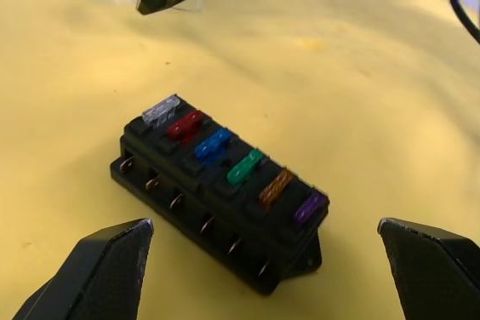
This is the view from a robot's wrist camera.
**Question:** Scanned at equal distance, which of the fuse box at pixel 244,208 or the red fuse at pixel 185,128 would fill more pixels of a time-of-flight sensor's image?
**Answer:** the fuse box

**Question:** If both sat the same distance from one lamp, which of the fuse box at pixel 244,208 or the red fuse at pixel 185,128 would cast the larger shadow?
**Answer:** the fuse box

